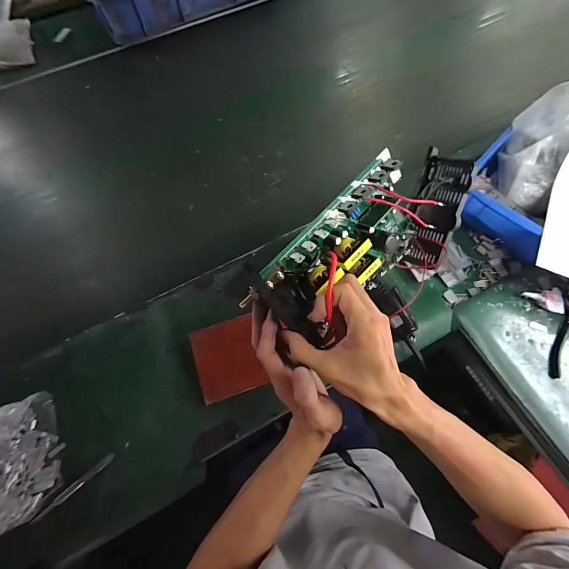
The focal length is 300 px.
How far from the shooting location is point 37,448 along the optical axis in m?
0.444

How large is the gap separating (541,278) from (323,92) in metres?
1.377

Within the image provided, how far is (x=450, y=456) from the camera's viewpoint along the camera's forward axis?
294mm

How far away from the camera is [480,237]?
1.887ft

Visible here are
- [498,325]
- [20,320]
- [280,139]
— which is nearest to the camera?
[498,325]

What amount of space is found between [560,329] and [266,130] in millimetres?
1320

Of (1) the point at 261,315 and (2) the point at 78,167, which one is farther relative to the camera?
(2) the point at 78,167

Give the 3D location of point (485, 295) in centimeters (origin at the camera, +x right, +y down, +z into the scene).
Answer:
(35.1, 2.0, 53.0)

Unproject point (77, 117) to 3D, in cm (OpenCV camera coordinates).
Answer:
(-65.1, -52.5, 95.6)

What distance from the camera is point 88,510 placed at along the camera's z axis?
16.49 inches

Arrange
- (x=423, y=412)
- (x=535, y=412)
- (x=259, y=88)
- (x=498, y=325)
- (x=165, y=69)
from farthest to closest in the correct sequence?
(x=259, y=88) → (x=165, y=69) → (x=498, y=325) → (x=535, y=412) → (x=423, y=412)

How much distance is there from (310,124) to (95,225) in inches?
44.29

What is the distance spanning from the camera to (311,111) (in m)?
1.539

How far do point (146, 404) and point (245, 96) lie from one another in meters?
1.293

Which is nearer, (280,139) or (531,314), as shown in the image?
(531,314)

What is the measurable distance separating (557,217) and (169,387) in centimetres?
81.8

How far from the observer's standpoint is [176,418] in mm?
477

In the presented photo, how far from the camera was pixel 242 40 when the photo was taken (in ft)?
3.963

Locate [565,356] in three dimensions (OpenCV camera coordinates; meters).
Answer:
(0.450, 0.116, 0.487)

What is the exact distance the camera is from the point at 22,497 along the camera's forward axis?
0.415m

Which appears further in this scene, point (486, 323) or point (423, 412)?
point (486, 323)

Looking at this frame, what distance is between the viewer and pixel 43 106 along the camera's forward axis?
91.5 centimetres

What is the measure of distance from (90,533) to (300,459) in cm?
32.5
